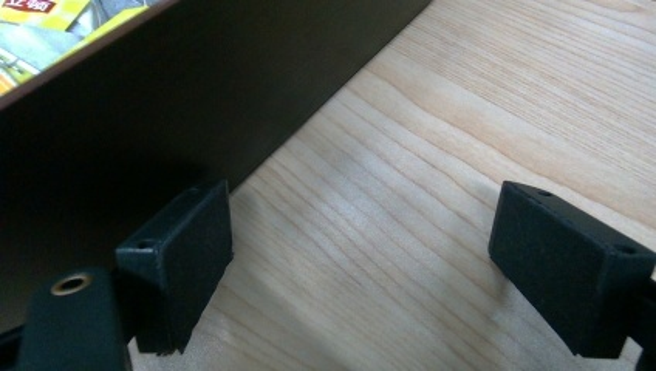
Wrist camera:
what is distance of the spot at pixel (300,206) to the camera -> It's roughly 11 cm from the lens.
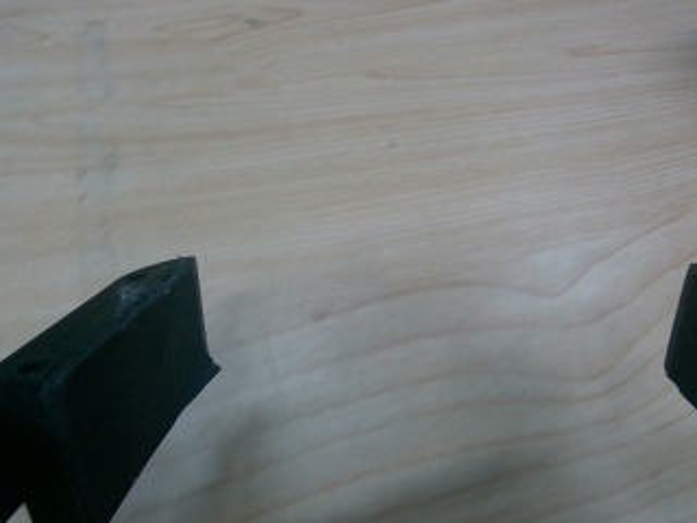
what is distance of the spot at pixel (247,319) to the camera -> It's roughly 13 cm from the lens.
